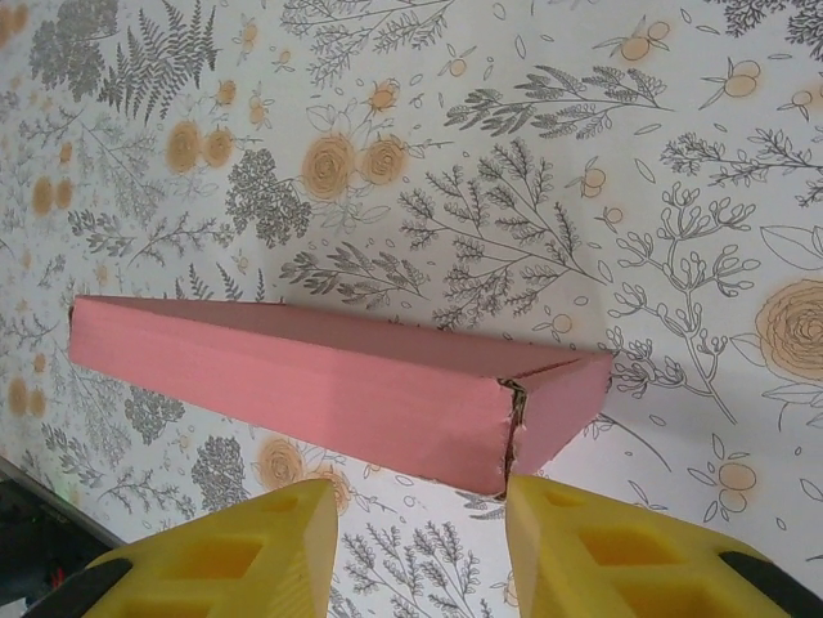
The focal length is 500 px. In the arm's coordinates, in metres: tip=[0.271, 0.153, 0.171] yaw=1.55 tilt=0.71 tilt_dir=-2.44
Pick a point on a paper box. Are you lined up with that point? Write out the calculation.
Paper box: pixel (461, 411)
Spot straight below the gripper: (483, 465)
Gap right in the picture ≈ -0.005 m
Gap up in the picture ≈ 0.013 m
Picture right, in the arm's axes = (cos(yaw), sin(yaw)) = (cos(1.55), sin(1.55)) = (0.021, 1.000)
Picture up, in the arm's axes = (-sin(yaw), cos(yaw)) = (-1.000, 0.021)
Move = gap right * picture right + gap up * picture up = -0.005 * (0.021, 1.000) + 0.013 * (-1.000, 0.021) = (-0.013, -0.005) m
New position = tip + move = (0.271, 0.153) + (-0.013, -0.005) = (0.258, 0.148) m
Distance to move = sqrt((-0.013)^2 + (-0.005)^2) = 0.014 m
Lined up (within 0.02 m)? 0.014 < 0.02, so yes
